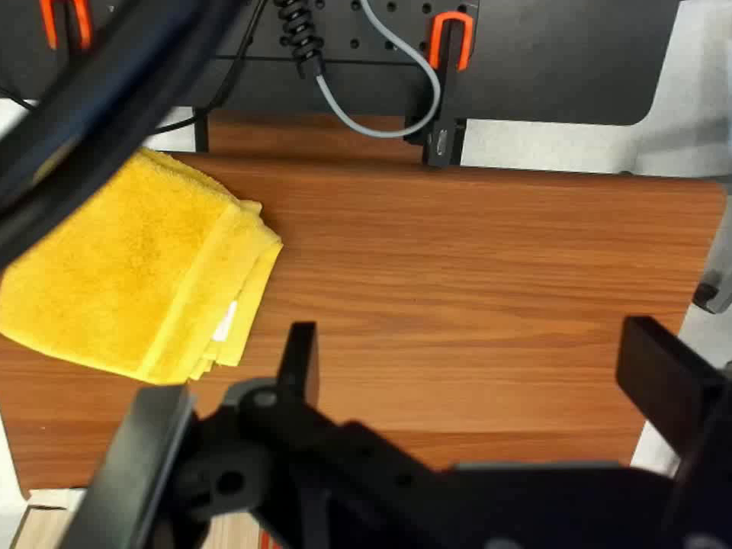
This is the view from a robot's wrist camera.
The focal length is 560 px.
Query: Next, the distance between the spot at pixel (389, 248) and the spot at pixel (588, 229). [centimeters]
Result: 16.2 centimeters.
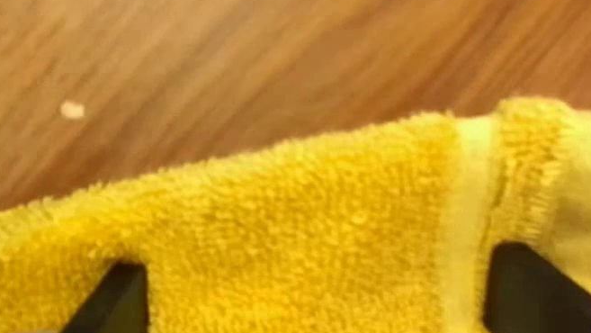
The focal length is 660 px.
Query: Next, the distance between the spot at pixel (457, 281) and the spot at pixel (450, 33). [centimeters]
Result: 6.4 centimeters.
